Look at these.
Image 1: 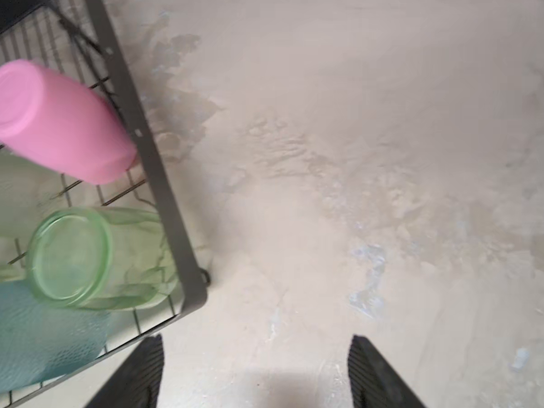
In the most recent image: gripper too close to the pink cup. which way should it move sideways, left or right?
right
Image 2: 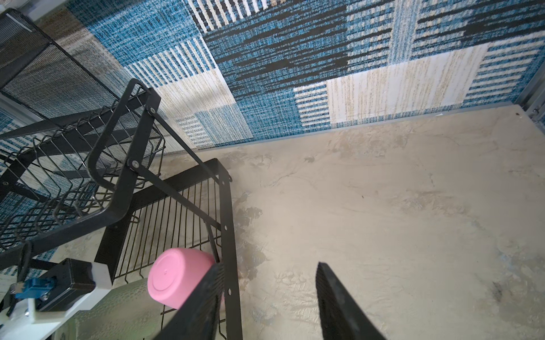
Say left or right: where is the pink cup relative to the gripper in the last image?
left
